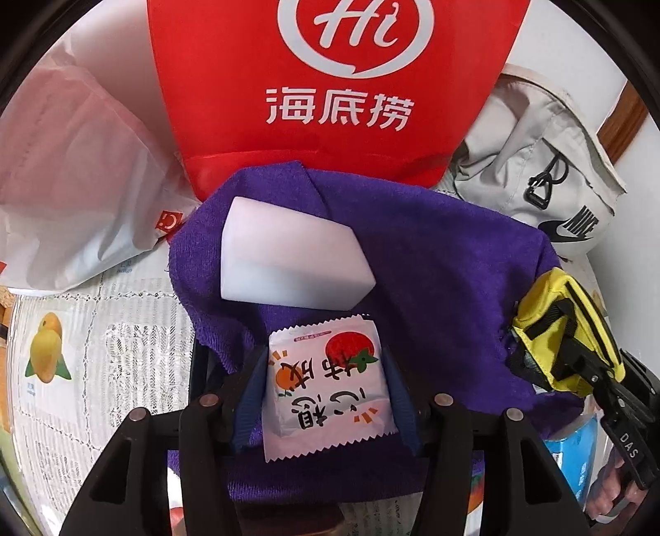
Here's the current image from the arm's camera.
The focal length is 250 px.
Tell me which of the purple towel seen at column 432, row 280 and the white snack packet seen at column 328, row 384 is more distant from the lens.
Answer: the purple towel
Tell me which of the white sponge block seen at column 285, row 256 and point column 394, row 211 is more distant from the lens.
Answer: point column 394, row 211
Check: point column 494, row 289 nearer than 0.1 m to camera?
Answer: No.
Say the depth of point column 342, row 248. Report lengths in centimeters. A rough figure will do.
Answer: Point column 342, row 248 sits about 15 cm away.
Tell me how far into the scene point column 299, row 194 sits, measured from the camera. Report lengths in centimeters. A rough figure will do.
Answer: 17 cm.
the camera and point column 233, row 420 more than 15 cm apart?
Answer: No.
